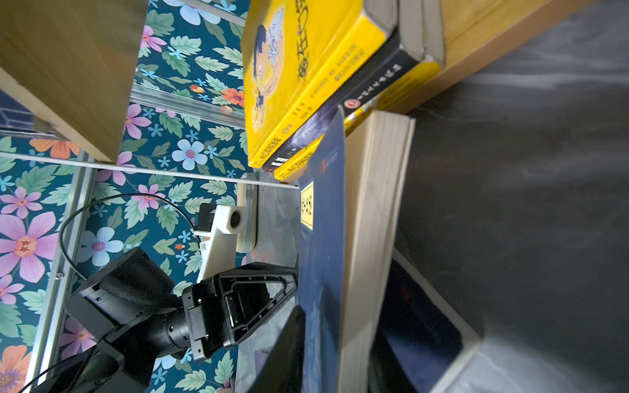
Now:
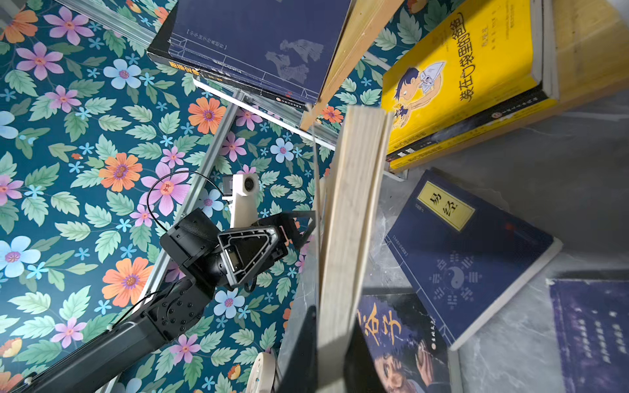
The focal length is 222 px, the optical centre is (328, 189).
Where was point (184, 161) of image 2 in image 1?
[42, 204]
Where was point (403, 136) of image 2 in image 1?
[260, 142]
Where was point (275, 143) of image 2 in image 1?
[178, 148]
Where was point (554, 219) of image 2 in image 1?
[466, 281]
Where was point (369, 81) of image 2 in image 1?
hidden
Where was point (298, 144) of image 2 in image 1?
[209, 141]
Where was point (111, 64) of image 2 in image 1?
out of view
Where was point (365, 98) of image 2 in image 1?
hidden
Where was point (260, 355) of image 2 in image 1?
[218, 390]
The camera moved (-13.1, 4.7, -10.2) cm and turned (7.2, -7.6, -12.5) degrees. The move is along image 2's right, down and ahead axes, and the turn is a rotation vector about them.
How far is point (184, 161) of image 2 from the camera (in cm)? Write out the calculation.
Match in image 1: (42, 204)
Lens distortion: small
Corrected for the turn = (42, 204) rotated by (-7.2, 7.6, 12.5) degrees = (109, 177)
Disparity in x = 109 - 184 = -75 px
Pixels from centre = 109 - 328 = -219 px
Depth = (focal length * move right - pixels from centre * move ahead) / disparity = (222 * (-13.1) - (-219) * (-10.2)) / (-75) = (-2908.2 - 2233.8) / (-75) = -5142 / (-75) = 68.6 cm
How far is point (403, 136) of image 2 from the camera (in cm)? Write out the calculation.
Match in image 1: (260, 142)
Lens distortion: small
Corrected for the turn = (260, 142) rotated by (-7.2, 7.6, 12.5) degrees = (300, 162)
Disparity in x = 300 - 403 = -103 px
Pixels from centre = 300 - 328 = -28 px
Depth = (focal length * move right - pixels from centre * move ahead) / disparity = (222 * (-13.1) - (-28) * (-10.2)) / (-103) = (-2908.2 - 285.6) / (-103) = -3193.8 / (-103) = 31.0 cm
